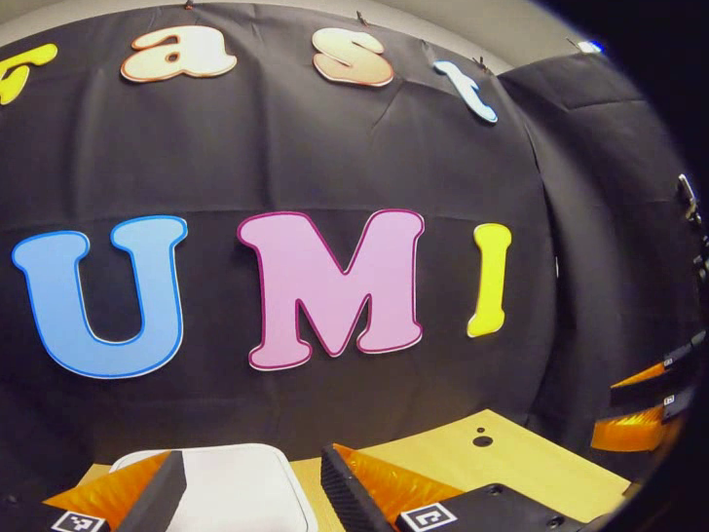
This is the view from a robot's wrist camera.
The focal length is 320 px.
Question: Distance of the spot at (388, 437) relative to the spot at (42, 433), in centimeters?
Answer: About 84 cm.

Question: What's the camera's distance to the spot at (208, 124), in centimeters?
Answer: About 48 cm.

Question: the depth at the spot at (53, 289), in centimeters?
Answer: About 34 cm.

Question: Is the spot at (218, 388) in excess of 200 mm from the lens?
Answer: Yes.

